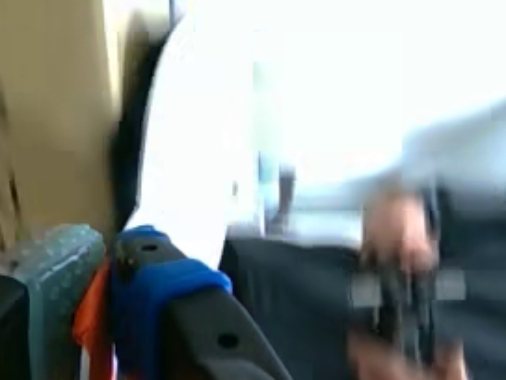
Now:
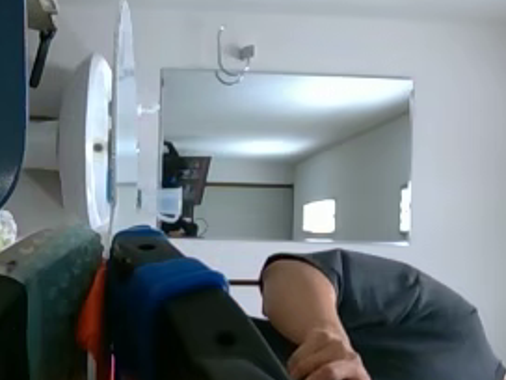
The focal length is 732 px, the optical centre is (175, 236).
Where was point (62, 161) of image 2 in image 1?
hidden
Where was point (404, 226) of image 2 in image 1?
out of view
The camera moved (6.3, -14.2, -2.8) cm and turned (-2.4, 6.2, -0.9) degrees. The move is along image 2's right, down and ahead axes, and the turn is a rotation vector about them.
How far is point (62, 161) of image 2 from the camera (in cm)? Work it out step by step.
Match in image 1: hidden, so can't triangulate
Estimated depth ≈ 226.9 cm
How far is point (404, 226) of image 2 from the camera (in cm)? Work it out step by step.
Match in image 1: out of view, so can't triangulate
Estimated depth ≈ 252.6 cm
